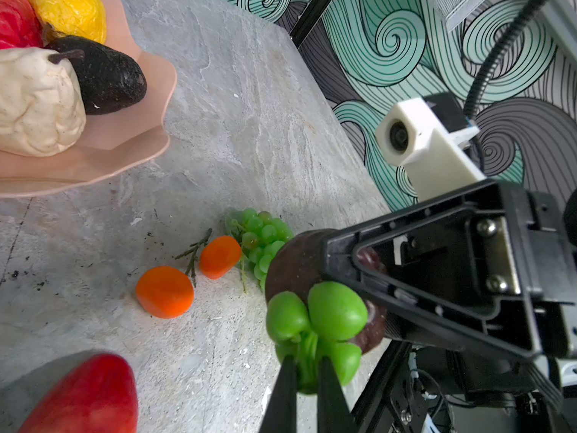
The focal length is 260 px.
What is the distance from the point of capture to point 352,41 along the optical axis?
0.67 meters

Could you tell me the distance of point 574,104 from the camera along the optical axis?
1.441 ft

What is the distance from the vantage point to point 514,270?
0.09m

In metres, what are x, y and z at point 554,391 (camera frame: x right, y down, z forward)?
(0.286, 0.175, 0.253)

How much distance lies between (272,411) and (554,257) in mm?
119

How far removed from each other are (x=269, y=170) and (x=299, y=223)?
91 millimetres

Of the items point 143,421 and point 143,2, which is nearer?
point 143,421

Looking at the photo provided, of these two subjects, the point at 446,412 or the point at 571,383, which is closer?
the point at 571,383

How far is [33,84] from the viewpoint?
172mm

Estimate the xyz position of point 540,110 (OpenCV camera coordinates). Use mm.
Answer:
(490, -191, 469)

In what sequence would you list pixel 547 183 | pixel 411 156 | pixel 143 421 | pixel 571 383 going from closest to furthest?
pixel 411 156, pixel 143 421, pixel 571 383, pixel 547 183

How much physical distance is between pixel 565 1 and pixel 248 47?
556mm

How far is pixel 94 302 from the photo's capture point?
0.681ft

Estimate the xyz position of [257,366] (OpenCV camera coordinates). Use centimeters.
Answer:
(-3.0, 14.2, 26.0)

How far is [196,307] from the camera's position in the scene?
0.25 meters

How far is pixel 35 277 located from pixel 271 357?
0.681 ft

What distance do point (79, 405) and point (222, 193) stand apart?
223mm

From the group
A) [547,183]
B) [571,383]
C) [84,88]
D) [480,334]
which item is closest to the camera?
[480,334]

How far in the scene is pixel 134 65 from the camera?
23.0 centimetres

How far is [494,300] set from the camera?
0.298 ft

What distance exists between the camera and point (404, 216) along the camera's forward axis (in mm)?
108

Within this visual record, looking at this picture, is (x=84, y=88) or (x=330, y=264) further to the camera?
(x=84, y=88)

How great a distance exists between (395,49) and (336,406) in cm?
73.0
